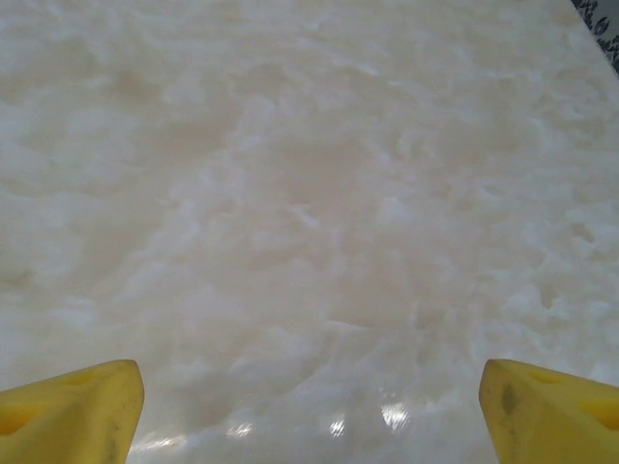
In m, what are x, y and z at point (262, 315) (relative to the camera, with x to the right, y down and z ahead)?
(-0.023, 0.039, 0.186)

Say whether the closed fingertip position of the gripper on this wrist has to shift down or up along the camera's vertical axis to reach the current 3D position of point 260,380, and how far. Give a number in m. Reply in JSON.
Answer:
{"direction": "down", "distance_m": 0.031}

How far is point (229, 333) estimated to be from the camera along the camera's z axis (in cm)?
18.1

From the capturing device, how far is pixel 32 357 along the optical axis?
0.17m

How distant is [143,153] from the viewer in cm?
22.0

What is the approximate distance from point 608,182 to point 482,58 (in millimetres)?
119

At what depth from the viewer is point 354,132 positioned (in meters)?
0.24

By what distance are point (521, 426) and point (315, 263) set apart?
13.1 cm

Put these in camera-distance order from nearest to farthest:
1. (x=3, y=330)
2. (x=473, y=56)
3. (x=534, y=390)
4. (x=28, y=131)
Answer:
(x=534, y=390) < (x=3, y=330) < (x=28, y=131) < (x=473, y=56)

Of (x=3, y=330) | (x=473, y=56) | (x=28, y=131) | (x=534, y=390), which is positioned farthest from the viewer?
(x=473, y=56)

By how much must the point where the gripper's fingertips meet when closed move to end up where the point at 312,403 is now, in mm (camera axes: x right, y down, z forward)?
(1, 40, 78)

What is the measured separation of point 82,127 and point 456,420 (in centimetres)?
25.7

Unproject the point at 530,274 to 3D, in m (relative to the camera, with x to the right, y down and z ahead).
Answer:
(0.119, 0.021, 0.204)

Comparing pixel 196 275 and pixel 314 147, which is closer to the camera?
pixel 196 275

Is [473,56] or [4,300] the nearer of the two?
[4,300]

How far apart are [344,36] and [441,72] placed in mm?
73

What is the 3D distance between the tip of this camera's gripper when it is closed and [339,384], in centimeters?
8.9

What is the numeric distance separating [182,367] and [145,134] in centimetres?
13.7

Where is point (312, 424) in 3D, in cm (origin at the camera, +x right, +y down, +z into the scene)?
(0.1, 8.4, 16.7)

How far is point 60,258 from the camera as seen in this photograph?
0.626ft

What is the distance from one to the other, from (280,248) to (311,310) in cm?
3.7

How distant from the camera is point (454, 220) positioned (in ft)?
0.70

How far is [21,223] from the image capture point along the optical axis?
0.20m

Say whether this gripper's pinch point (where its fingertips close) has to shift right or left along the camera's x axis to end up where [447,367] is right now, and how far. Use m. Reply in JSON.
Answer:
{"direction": "right", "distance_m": 0.065}

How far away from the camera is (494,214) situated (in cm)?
21.8

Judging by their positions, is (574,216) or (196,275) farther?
(574,216)

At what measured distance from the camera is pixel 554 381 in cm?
7.7
